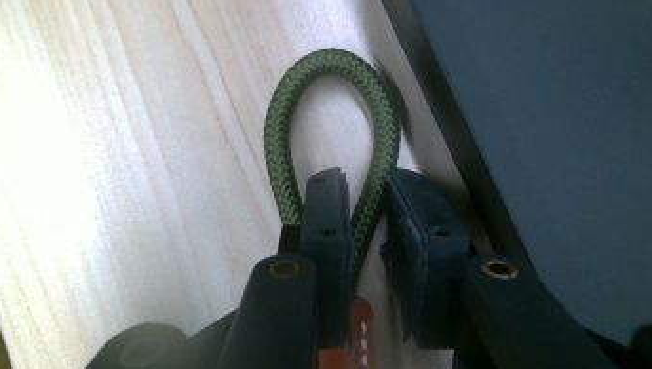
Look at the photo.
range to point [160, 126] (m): 0.115
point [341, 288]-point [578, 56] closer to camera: point [341, 288]
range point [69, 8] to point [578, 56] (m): 0.141
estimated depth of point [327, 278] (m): 0.076
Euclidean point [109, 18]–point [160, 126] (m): 0.035
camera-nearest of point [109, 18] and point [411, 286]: point [411, 286]
